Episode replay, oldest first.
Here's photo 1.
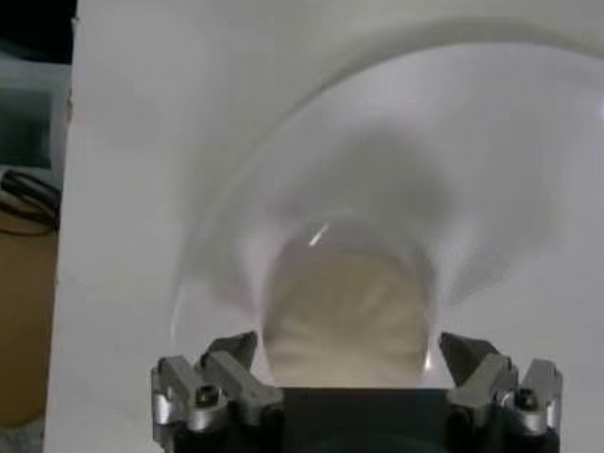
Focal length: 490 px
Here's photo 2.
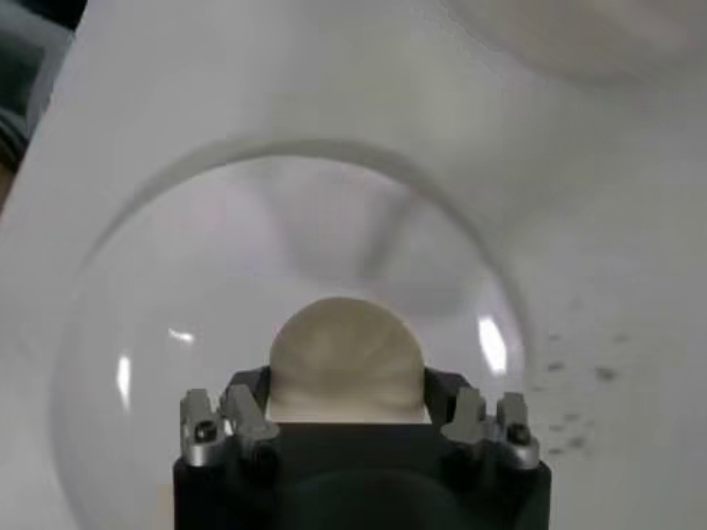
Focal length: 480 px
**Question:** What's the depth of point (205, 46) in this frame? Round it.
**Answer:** 32 cm

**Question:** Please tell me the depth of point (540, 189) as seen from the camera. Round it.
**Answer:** 37 cm

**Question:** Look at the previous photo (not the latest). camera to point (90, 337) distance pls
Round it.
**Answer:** 26 cm

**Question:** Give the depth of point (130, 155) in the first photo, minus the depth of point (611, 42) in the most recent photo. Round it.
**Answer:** -10 cm

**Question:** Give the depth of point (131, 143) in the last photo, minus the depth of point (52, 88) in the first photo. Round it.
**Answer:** -49 cm

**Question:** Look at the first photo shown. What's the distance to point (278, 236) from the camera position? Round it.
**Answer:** 25 cm

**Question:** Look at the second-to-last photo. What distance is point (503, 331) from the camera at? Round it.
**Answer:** 25 cm

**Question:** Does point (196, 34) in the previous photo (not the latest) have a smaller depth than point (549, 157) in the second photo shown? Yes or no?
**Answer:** Yes

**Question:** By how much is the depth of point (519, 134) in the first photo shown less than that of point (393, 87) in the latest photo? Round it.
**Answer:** 10 cm

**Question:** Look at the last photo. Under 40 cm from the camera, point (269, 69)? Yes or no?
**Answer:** Yes

